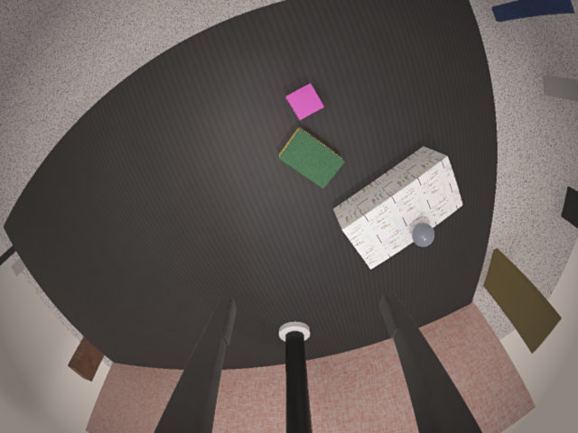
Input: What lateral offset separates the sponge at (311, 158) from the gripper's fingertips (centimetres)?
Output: 2.5 centimetres to the right
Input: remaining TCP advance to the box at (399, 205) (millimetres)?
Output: about 238 millimetres
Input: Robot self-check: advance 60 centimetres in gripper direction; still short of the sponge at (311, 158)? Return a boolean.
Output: false
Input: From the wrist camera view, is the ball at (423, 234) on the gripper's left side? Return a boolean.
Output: false
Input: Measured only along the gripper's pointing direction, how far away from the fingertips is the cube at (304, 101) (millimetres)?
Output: about 278 millimetres
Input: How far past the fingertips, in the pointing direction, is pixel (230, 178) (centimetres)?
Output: about 31.6 centimetres
